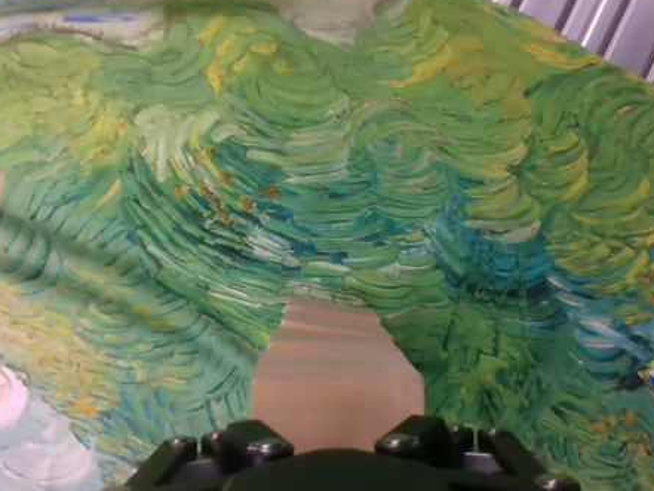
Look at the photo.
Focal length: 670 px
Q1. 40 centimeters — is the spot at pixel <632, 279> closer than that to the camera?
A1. No

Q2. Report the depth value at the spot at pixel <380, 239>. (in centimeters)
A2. 52.7 centimeters

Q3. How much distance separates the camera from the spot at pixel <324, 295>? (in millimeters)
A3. 527 millimeters

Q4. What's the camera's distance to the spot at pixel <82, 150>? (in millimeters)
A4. 523 millimeters

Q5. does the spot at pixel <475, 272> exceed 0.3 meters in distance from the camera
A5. Yes

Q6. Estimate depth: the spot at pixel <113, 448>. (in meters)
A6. 0.519 meters

